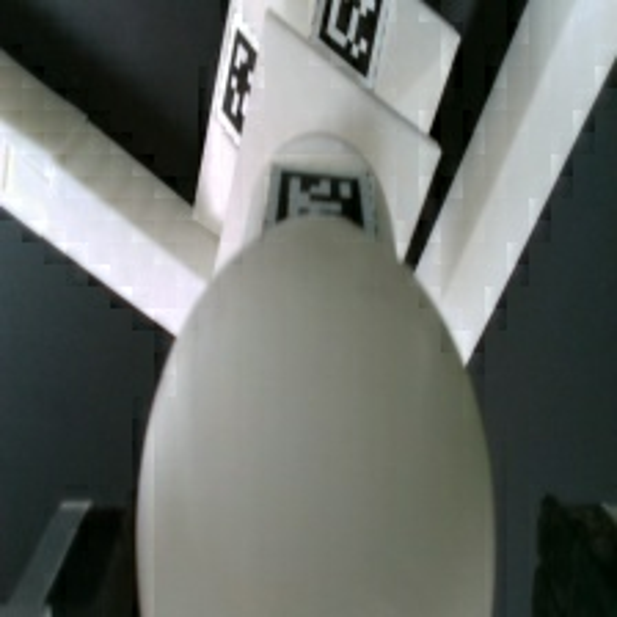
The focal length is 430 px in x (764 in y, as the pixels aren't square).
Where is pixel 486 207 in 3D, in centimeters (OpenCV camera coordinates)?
(6.6, -2.0, 16.6)

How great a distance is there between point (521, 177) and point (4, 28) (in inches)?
8.29

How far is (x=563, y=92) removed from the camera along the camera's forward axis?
15.4 cm

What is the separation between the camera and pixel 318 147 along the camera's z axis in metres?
0.12

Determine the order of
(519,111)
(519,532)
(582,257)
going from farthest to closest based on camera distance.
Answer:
(519,532)
(582,257)
(519,111)

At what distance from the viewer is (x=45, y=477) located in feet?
0.81

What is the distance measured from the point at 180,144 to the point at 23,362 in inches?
4.39

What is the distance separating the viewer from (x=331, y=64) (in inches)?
4.80

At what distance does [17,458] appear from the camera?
9.54 inches

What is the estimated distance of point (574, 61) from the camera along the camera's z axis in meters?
0.15

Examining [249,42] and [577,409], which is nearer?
[249,42]

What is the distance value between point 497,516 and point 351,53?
178 mm

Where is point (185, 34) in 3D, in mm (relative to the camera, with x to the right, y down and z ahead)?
(-52, -63, 180)

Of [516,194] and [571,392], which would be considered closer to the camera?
[516,194]

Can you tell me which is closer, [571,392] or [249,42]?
[249,42]

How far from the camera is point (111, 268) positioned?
0.579 feet

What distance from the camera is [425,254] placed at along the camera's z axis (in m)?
0.20

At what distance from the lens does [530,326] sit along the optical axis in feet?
0.71

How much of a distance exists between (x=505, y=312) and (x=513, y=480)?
6.4cm

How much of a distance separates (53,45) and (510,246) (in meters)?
0.19

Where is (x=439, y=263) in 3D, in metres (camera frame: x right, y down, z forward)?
(0.054, -0.010, 0.186)

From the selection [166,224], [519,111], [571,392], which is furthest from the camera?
[571,392]

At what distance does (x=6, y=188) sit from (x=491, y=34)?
0.20 meters
